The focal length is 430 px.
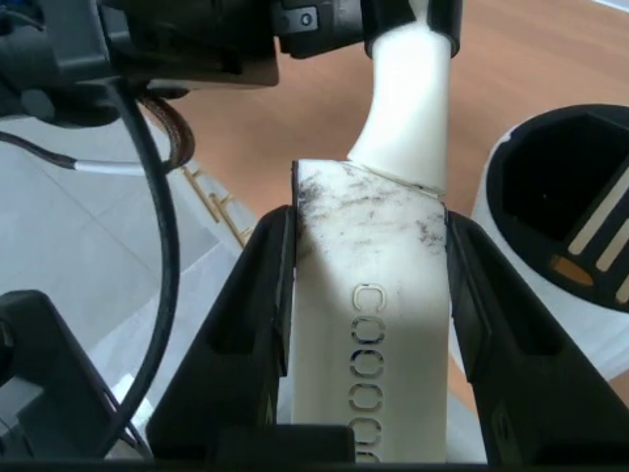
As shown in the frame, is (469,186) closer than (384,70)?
No

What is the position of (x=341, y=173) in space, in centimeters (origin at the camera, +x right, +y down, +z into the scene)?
(0.8, -1.9, 13.2)

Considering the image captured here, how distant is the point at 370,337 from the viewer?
0.12m

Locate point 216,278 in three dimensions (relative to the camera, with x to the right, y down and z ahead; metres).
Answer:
(-0.321, 0.139, 1.432)

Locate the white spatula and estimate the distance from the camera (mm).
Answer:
(371, 283), 127 mm

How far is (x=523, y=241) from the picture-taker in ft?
0.75

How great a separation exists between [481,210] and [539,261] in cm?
4.8

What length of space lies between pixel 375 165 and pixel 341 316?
47 millimetres

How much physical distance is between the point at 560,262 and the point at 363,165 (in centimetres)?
14.7

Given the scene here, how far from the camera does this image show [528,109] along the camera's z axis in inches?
21.63

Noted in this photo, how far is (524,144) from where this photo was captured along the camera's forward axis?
267 millimetres

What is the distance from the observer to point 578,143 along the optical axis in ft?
0.87

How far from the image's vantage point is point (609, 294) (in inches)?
8.08

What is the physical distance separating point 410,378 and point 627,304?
5.89 inches

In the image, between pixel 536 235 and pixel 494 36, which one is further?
pixel 494 36

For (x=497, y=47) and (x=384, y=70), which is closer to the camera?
(x=384, y=70)

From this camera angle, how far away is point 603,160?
258 mm

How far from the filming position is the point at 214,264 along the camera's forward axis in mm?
1461
